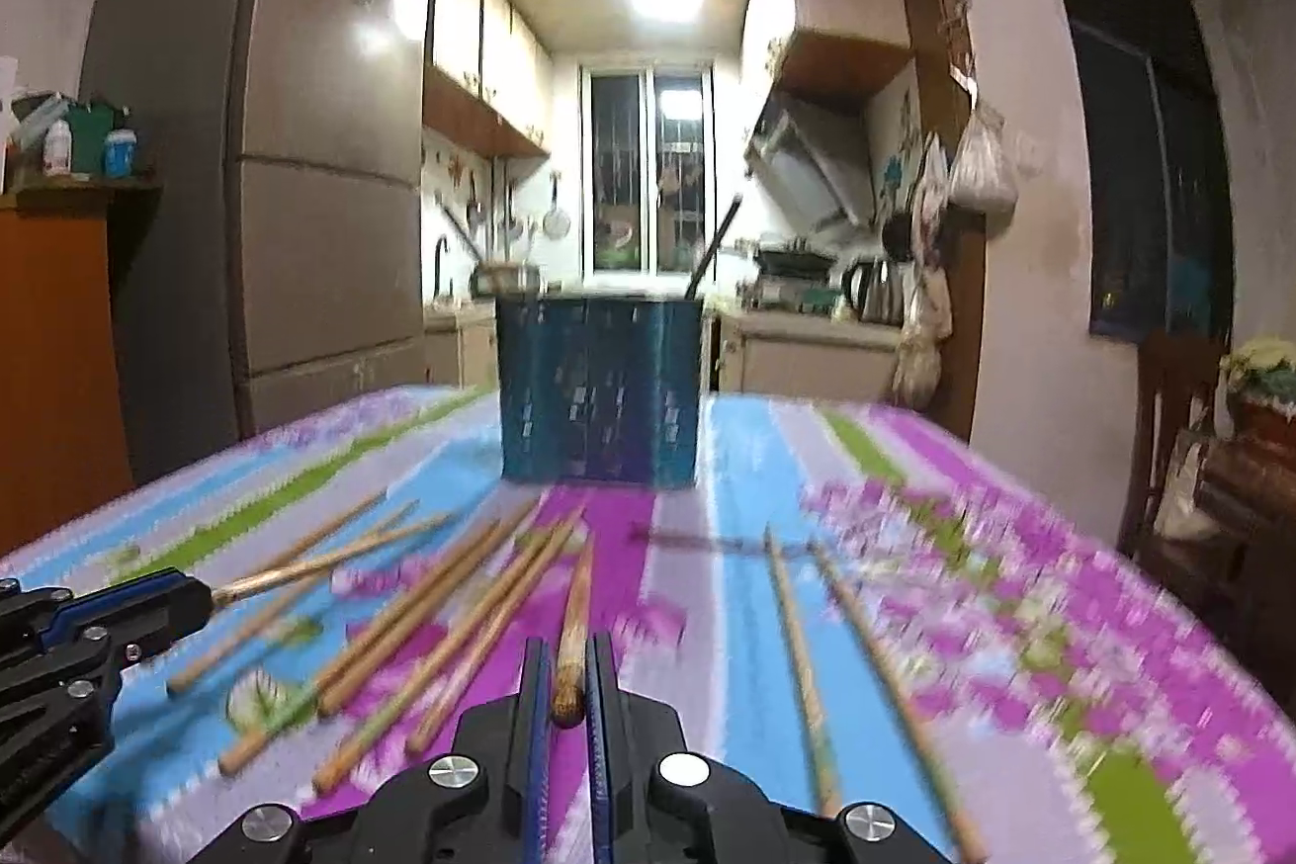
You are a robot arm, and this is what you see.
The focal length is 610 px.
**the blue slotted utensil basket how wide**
143 millimeters.

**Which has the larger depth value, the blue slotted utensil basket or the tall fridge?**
The tall fridge.

